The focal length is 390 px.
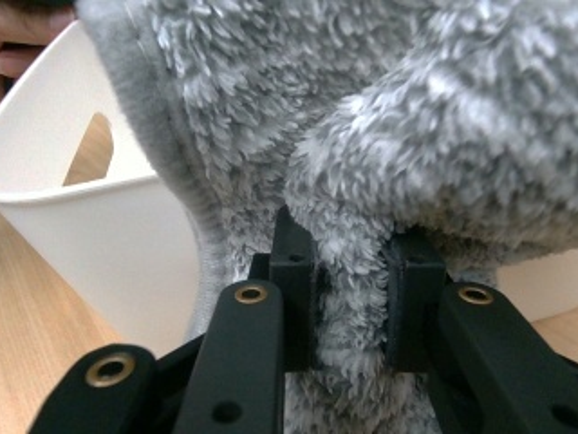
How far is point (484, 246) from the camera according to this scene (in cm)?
8.7

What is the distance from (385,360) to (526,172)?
4.8 cm

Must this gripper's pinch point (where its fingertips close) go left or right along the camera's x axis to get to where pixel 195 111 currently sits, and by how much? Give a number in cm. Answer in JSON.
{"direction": "left", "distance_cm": 3.1}

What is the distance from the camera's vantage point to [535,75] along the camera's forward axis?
63 millimetres

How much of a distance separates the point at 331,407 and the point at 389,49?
0.076 metres

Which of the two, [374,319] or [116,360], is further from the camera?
[374,319]

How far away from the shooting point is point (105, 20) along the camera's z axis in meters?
0.076

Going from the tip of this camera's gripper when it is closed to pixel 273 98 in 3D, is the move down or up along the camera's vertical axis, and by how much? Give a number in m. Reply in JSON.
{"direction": "up", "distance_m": 0.033}

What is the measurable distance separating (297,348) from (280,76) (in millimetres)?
55

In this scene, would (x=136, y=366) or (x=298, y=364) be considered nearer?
(x=136, y=366)

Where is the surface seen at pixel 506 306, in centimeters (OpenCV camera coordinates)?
(3.9, 1.6, 6.9)

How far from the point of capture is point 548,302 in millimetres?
196

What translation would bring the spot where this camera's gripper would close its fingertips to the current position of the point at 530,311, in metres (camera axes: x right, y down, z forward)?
(0.113, 0.041, 0.087)

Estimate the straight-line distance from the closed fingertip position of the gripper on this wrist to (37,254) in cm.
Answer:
27.4

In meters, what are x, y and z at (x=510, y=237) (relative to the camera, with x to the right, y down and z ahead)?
(0.045, 0.004, 0.078)

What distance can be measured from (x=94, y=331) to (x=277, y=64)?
22.5 cm

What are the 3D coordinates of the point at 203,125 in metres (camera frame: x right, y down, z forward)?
(-0.017, -0.018, 0.080)

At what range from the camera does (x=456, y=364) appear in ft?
0.224

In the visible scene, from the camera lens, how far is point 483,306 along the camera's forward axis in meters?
0.069

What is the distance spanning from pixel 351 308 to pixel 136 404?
46 mm

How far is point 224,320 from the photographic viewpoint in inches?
2.61

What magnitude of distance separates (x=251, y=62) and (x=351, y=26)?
0.020 metres

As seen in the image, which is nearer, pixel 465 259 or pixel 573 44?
pixel 573 44

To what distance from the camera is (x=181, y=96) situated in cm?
7.8

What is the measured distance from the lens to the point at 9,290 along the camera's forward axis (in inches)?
10.82
